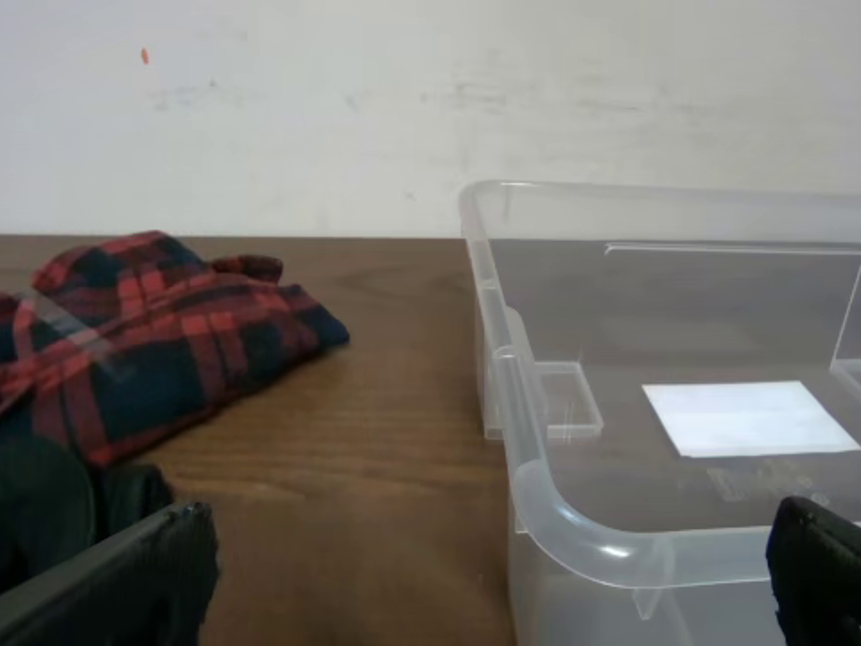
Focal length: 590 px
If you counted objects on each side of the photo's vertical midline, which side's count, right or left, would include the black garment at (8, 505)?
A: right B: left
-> B
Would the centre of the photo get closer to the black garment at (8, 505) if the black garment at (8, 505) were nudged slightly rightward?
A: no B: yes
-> B
